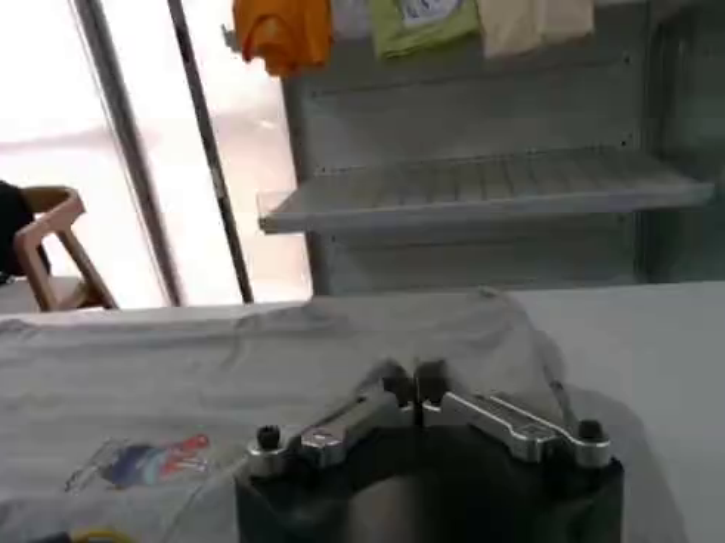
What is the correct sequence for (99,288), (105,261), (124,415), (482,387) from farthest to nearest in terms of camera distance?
(105,261) → (99,288) → (124,415) → (482,387)

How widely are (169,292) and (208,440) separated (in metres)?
1.764

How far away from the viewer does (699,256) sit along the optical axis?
3.190 ft

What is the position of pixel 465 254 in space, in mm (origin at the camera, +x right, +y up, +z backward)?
(294, 48, -1370)

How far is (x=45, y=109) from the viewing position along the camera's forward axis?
1.821 meters

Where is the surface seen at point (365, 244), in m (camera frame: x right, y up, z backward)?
(0.011, 0.078, -1.424)

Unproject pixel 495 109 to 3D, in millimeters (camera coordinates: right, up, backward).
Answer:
(343, 416, -1243)

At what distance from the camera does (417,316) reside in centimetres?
44.0

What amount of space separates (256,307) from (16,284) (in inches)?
61.76

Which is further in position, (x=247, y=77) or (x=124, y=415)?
(x=247, y=77)

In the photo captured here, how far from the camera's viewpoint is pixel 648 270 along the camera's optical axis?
125.4cm

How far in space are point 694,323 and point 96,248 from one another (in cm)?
209.5

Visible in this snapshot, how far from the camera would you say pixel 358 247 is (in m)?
1.432

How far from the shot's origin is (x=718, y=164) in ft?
2.875

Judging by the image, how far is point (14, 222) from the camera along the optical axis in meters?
1.715

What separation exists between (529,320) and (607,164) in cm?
84.6

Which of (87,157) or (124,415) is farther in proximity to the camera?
(87,157)

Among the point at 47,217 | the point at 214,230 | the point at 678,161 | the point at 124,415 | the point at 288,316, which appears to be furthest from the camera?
the point at 214,230

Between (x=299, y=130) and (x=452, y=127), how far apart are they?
420 millimetres

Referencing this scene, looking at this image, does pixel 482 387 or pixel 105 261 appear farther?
pixel 105 261

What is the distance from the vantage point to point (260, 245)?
177.7 centimetres

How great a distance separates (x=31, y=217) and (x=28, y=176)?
0.890ft

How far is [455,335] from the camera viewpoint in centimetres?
40.0
